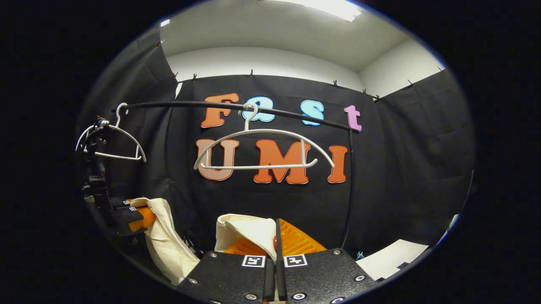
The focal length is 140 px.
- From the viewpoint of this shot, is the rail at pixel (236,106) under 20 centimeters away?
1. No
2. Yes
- 1
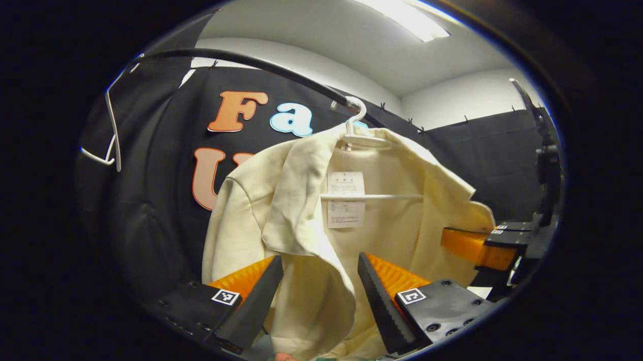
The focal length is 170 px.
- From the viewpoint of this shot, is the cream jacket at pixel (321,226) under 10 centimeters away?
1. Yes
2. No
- 2
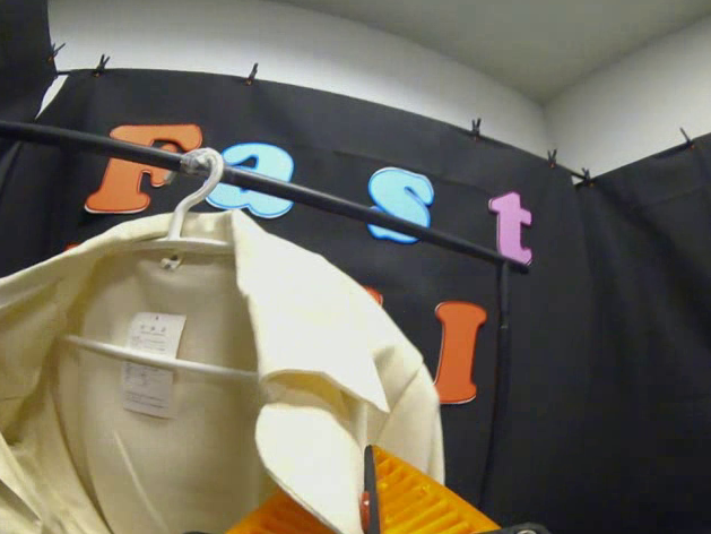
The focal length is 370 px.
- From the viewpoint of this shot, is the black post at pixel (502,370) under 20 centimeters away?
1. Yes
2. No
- 2
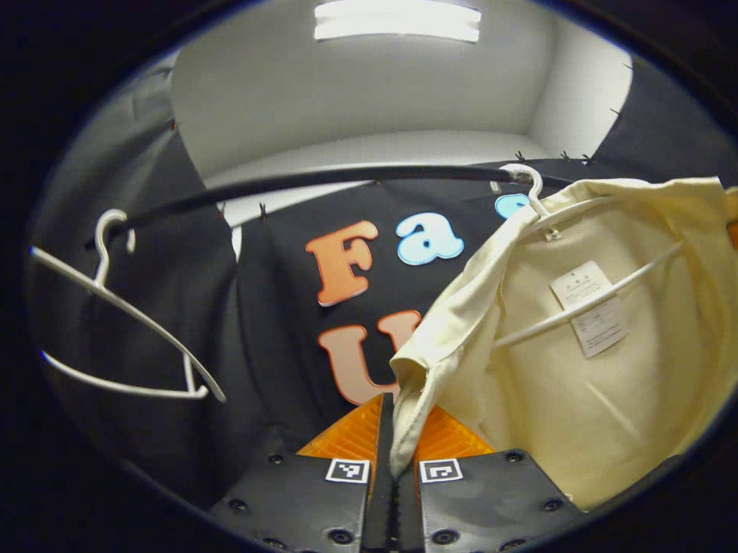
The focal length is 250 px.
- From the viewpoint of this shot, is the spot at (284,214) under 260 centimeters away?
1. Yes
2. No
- 1
